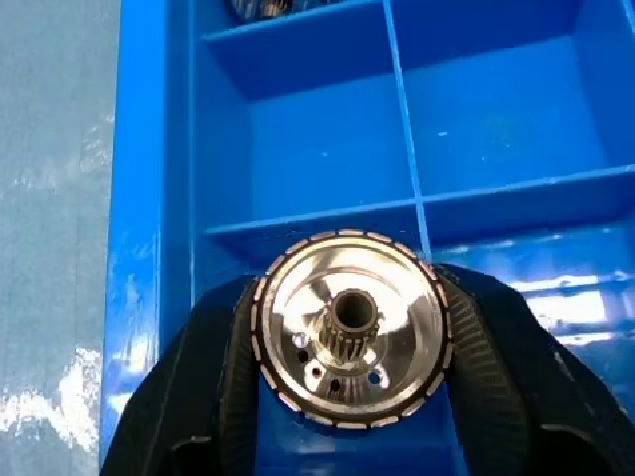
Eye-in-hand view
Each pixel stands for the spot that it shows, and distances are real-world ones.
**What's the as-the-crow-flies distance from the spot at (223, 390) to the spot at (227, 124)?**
9.1 cm.

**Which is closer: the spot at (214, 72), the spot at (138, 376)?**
The spot at (138, 376).

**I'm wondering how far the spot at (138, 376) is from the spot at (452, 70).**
12.0 cm.

